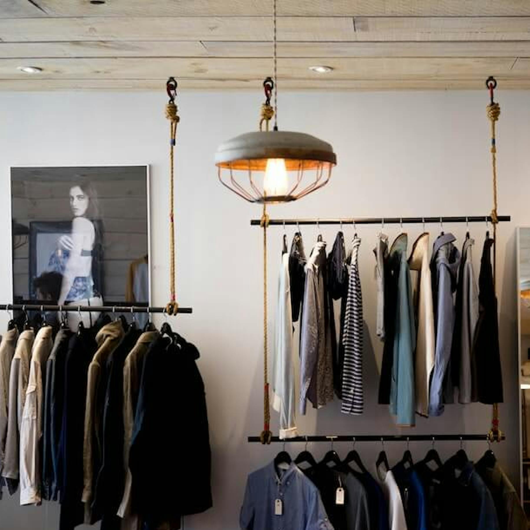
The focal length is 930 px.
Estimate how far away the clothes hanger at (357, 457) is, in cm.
436.3
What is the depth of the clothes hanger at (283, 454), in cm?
437.9
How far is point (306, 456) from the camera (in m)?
4.38
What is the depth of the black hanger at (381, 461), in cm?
437.1
